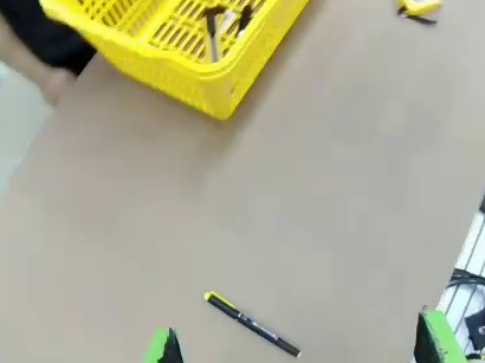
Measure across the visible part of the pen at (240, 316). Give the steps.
True span ≈ 13.4 cm
Edges: (205, 293), (299, 355)
Span in pixels = √((299 − 205)² + (355 − 293)²) = 113 px
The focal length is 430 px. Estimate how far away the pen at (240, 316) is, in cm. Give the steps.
Depth = focal length × true span ÷ span in pixels = 430 × 13.4 ÷ 113 = 51.0 cm
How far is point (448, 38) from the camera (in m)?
0.60
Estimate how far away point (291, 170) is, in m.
0.55
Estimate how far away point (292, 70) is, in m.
0.58
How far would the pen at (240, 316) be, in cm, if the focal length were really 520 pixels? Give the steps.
Depth = focal length × true span ÷ span in pixels = 520 × 13.4 ÷ 113 = 61.7 cm
